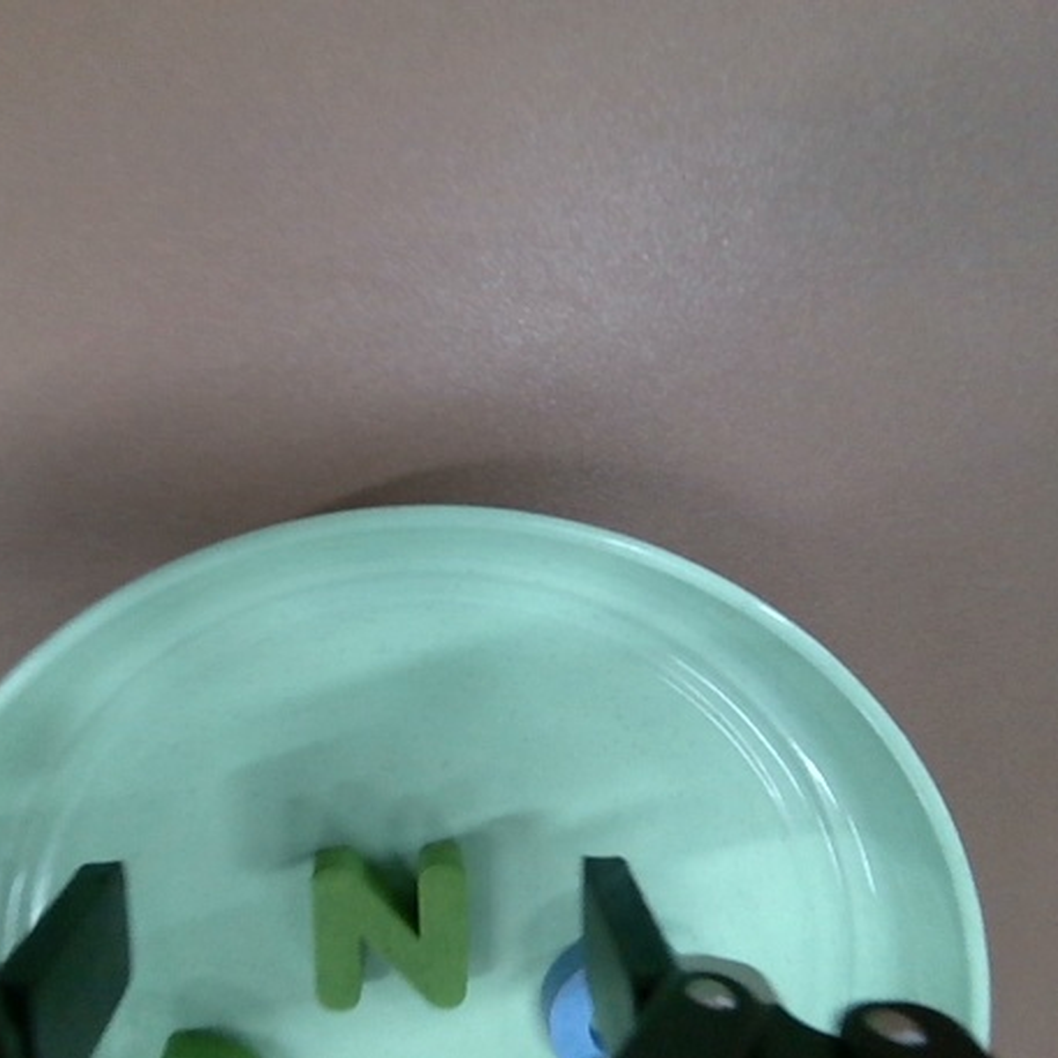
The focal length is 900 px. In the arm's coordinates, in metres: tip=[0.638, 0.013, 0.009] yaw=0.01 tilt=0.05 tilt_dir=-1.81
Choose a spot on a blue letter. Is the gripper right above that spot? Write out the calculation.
Blue letter: pixel (570, 1008)
Where the gripper would land: (355, 872)
Error right in the picture ≈ 0.042 m
Error up in the picture ≈ -0.031 m
Picture right, in the arm's axes = (cos(yaw), sin(yaw)) = (cos(0.01), sin(0.01)) = (1.000, 0.010)
Picture up, in the arm's axes = (-sin(yaw), cos(yaw)) = (-0.010, 1.000)
Move = error right × picture right + error up × picture up = 0.042 × (1.000, 0.010) + (-0.031) × (-0.010, 1.000) = (0.042, -0.031) m
Goal = tip + move = (0.638, 0.013) + (0.042, -0.031) = (0.680, -0.018) m
Distance to move = √(0.042² + (-0.031)²) = 0.052 m
Lined up (within 0.02 m)? 0.052 ≥ 0.02, so no
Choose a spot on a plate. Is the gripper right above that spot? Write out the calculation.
Plate: pixel (431, 649)
Where the gripper would land: (355, 872)
Error right in the picture ≈ 0.014 m
Error up in the picture ≈ 0.042 m
Picture right, in the arm's axes = (cos(yaw), sin(yaw)) = (cos(0.01), sin(0.01)) = (1.000, 0.010)
Picture up, in the arm's axes = (-sin(yaw), cos(yaw)) = (-0.010, 1.000)
Move = error right × picture right + error up × picture up = 0.014 × (1.000, 0.010) + 0.042 × (-0.010, 1.000) = (0.014, 0.042) m
Goal = tip + move = (0.638, 0.013) + (0.014, 0.042) = (0.652, 0.055) m
Distance to move = √(0.014² + 0.042²) = 0.044 m
Lined up (within 0.02 m)? 0.044 ≥ 0.02, so no
